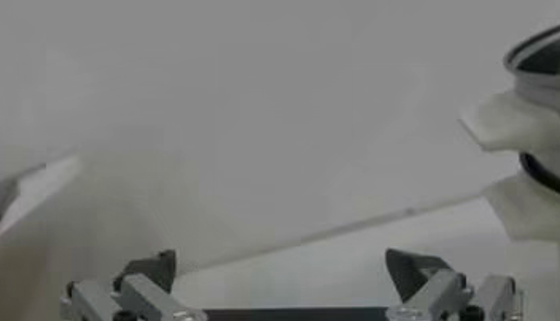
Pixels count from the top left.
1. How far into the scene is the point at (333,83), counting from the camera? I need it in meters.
Approx. 0.664 m.
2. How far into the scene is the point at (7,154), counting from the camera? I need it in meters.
Approx. 0.721 m.
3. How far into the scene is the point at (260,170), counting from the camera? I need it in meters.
Approx. 0.705 m.
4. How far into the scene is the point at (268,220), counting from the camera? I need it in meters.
Approx. 0.725 m.
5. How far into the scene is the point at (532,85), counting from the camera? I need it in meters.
Approx. 0.317 m.
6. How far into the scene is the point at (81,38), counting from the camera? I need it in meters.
Approx. 0.668 m.
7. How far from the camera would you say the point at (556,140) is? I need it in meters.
Approx. 0.302 m.
